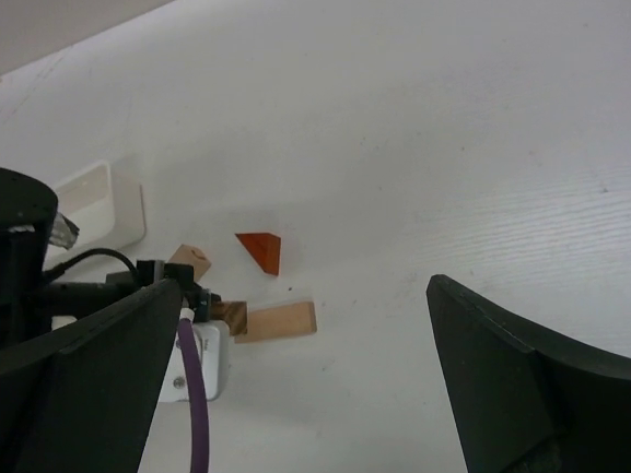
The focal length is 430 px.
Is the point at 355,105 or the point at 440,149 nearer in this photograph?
the point at 440,149

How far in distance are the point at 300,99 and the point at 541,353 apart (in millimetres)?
457

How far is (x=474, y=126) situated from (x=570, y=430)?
38.8 centimetres

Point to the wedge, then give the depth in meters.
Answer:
(260,252), 0.443 meters

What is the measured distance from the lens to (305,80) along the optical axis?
49.8cm

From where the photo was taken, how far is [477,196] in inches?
15.64

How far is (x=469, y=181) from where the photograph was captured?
40.2cm

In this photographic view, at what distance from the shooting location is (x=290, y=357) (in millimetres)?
438

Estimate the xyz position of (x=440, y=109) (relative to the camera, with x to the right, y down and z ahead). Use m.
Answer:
(0.124, -0.127, 0.427)

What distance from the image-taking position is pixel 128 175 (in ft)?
1.906

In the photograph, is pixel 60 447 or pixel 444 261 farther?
pixel 444 261

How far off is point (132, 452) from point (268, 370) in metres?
0.343

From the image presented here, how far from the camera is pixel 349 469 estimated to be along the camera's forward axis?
39.4cm

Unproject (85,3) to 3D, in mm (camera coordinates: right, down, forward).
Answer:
(-330, -335, 611)

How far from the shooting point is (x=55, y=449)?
8.0cm

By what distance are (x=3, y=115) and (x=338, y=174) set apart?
24.91 inches

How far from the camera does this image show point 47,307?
0.250 m

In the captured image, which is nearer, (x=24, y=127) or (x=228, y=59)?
(x=228, y=59)
